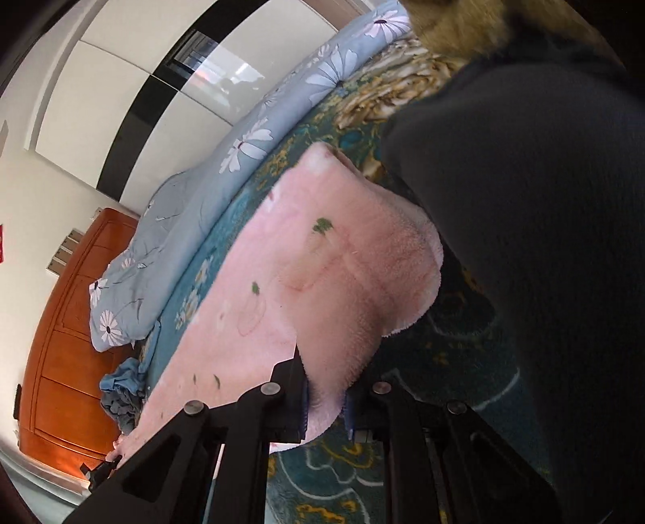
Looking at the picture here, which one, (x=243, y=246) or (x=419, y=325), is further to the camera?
(x=243, y=246)

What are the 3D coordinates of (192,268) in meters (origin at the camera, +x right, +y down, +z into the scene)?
(-0.348, -0.022, 0.608)

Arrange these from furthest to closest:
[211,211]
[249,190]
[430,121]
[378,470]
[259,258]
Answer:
[211,211]
[249,190]
[259,258]
[378,470]
[430,121]

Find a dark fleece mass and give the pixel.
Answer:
(535, 226)

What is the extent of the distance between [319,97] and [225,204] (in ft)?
1.111

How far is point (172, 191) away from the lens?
48.54 inches

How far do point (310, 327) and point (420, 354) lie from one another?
0.069 meters

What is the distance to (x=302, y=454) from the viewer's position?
0.149 metres

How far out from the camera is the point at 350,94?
35.6cm

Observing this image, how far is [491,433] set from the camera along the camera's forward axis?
1.91 inches

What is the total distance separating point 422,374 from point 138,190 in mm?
2248

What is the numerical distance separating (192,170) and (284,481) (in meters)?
1.694

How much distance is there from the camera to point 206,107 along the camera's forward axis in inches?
51.44

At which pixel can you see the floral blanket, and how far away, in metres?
(356, 282), 0.101 metres

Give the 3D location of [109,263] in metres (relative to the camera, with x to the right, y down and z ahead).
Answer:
(-1.315, -0.086, 1.111)

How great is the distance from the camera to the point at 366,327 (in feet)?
0.306

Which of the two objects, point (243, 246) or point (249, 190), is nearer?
point (243, 246)

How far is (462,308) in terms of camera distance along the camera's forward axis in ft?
0.388

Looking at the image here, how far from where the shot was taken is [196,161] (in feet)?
5.116
